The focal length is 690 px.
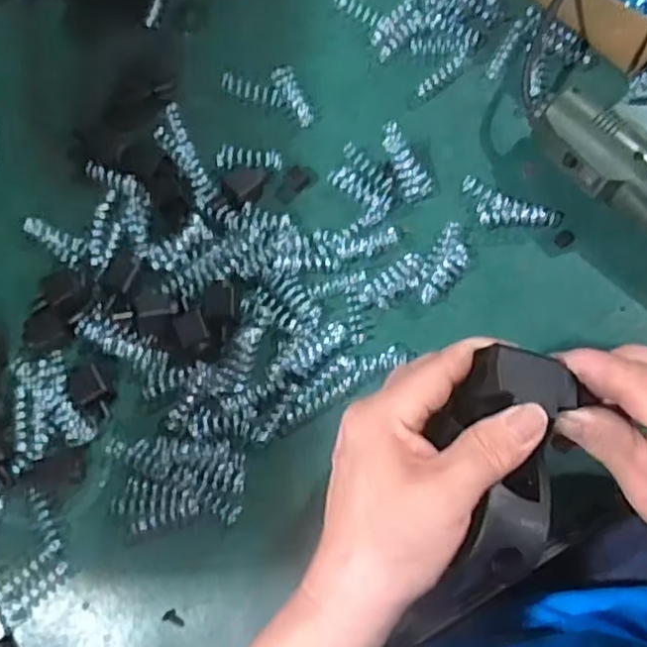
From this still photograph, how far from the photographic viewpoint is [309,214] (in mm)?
441

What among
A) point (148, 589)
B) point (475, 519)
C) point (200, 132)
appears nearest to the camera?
point (475, 519)

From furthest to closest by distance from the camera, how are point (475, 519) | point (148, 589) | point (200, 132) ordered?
point (200, 132), point (148, 589), point (475, 519)

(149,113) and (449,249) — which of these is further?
(149,113)

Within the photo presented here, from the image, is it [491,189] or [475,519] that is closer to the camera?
[475,519]

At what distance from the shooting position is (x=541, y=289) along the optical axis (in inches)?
16.26

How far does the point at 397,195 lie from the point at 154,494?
0.232 meters

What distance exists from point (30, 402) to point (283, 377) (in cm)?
15.2

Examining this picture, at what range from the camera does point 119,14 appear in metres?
0.489

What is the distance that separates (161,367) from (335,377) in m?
0.103

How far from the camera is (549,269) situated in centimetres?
41.2

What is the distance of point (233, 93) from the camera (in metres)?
0.465

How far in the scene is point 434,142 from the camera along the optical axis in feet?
1.447

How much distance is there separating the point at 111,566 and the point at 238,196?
0.231 m

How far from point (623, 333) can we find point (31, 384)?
35.7 cm

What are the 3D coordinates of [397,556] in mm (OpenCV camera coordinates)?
(29, 90, 261)

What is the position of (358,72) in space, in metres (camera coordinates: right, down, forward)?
(0.024, -0.165, 0.459)

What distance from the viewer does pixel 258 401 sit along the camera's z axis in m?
0.411

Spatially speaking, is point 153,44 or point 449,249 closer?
point 449,249

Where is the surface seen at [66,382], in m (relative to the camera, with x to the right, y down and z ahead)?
(-0.150, 0.036, 0.426)

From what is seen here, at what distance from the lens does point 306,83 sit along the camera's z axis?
1.522 ft

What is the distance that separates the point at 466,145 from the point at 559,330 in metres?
0.133

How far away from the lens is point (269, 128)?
0.457 metres
